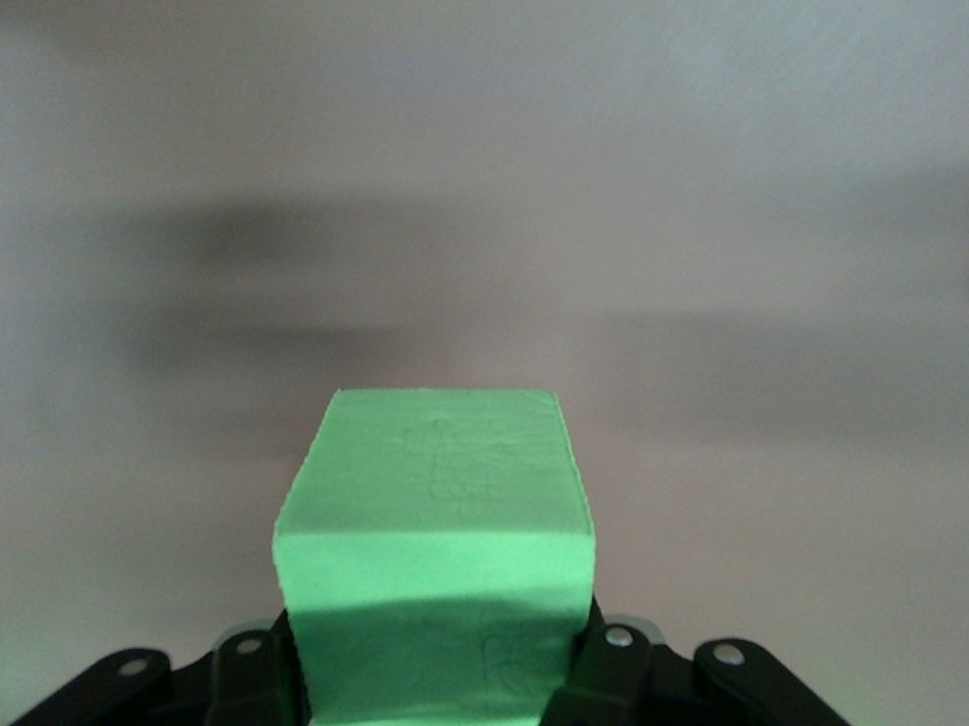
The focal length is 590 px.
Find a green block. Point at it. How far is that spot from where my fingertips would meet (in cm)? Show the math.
Where the fingertips would meet: pixel (449, 578), depth ≈ 16.4 cm
Green block: pixel (435, 540), depth ≈ 9.9 cm
Forward = object depth − fingertip depth = 9.9 − 16.4 = -6.5 cm
Right of the fingertips ≈ 0.2 cm
Down from the fingertips ≈ -3.0 cm
Total distance = √(forward² + right² + down²) = √((-6.5)² + 0.2² + (-3.0)²) = 7.2 cm
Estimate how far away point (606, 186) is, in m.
0.274
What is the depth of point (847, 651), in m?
0.370
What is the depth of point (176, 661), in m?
0.412
